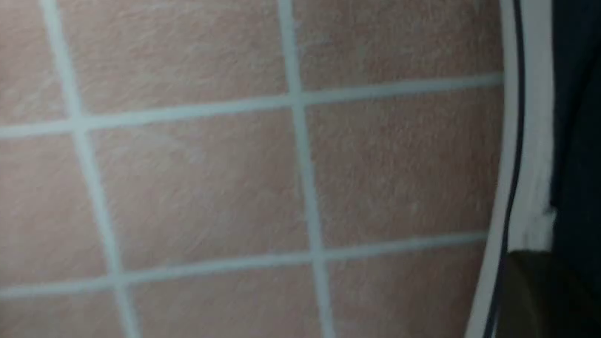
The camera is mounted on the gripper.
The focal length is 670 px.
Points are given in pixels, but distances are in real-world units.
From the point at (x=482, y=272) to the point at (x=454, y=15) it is 2.4 inches.
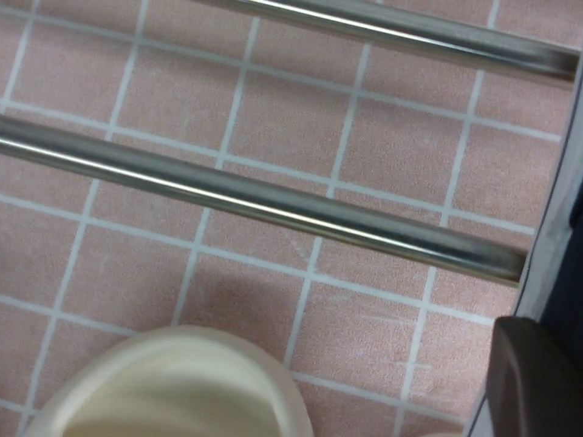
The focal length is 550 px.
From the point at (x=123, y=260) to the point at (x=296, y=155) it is 3.3 inches.
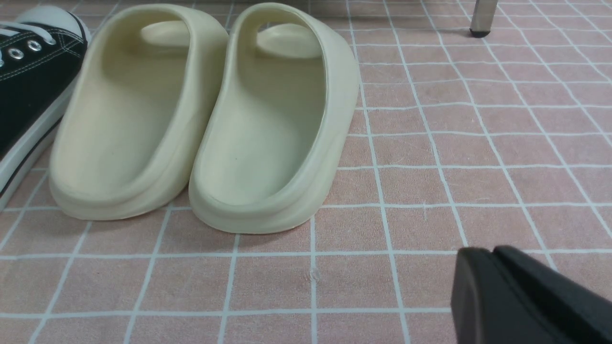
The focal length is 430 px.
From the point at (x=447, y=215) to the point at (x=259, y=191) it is 5.0 inches.
